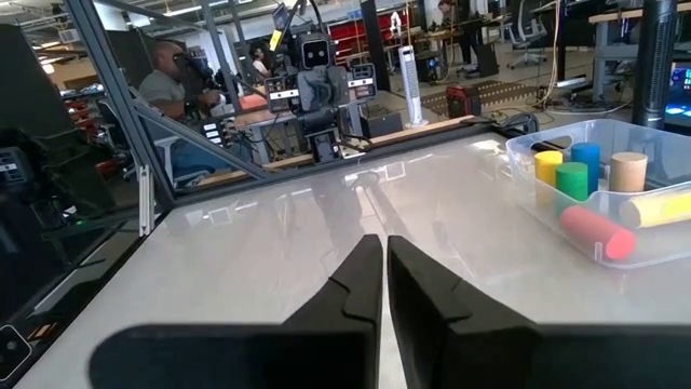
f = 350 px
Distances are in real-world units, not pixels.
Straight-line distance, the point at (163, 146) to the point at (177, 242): 289 millimetres.
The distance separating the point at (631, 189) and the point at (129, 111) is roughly 788 millimetres.
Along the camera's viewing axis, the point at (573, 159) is 424 millimetres out.
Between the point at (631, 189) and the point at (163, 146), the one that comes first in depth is the point at (631, 189).
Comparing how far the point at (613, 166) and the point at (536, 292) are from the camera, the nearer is the point at (536, 292).
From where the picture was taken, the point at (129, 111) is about 661 millimetres away.
